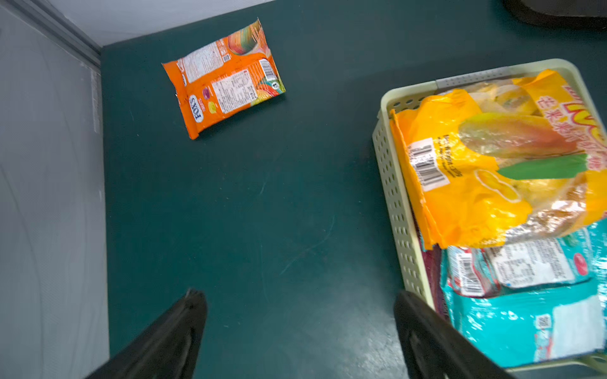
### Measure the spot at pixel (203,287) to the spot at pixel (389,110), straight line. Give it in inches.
Around 12.8 in.

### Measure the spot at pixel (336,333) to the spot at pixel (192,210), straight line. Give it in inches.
Around 10.1 in.

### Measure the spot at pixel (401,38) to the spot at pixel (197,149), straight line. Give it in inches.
Around 14.3 in.

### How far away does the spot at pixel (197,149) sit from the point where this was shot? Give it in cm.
Roughly 33.4 cm from the viewpoint.

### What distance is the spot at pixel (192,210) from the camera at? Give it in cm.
31.8 cm, roughly.

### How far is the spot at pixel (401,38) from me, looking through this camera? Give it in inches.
Roughly 13.2 in.

